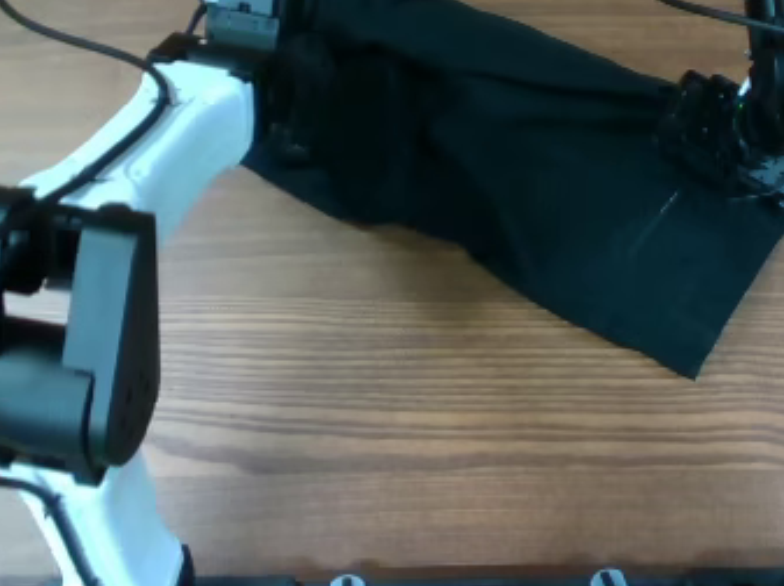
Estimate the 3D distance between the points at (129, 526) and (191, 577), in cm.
13.3
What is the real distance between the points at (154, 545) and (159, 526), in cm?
1.1
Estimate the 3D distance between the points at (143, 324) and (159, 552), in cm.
22.8
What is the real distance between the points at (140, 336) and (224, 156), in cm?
16.9
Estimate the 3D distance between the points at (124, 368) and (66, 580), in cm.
22.7
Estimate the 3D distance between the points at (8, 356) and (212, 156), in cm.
17.8
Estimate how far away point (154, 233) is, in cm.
49.2
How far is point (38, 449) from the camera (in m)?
0.494
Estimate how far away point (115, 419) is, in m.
0.483
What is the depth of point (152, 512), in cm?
64.0
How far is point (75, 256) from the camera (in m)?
0.510
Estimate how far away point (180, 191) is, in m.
0.577
